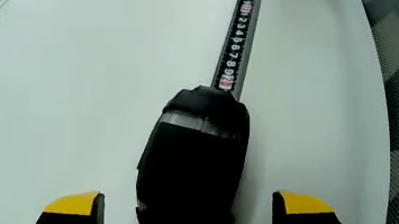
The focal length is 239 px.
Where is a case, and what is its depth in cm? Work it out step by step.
Position in the image: (192, 162)
Opposite edges: (141, 154), (241, 173)
Apparent size = sqrt((241 - 141)**2 + (173 - 154)**2) = 102 px
True size ~ 4.1 cm
Depth = focal length * true size / apparent size = 239 * 4.1 / 102 = 9.6 cm
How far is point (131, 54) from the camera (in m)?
0.234
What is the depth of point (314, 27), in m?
0.256
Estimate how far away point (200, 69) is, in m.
0.224
